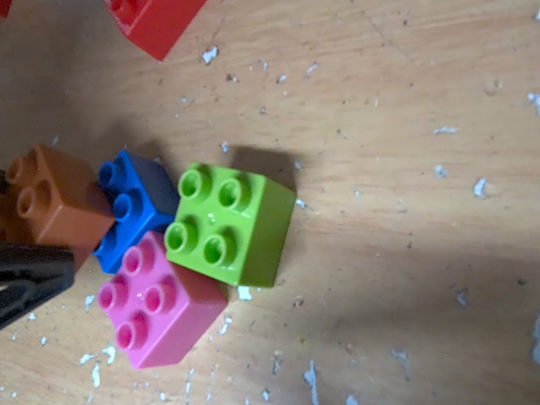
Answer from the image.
Tell me how wide the pink brick at pixel x=161, y=301 is. [centimeters]
Around 3.5 centimetres across.
Guess how far the green brick at pixel x=227, y=235 is from the lens. [centimeters]
Looks like 12.4 centimetres.
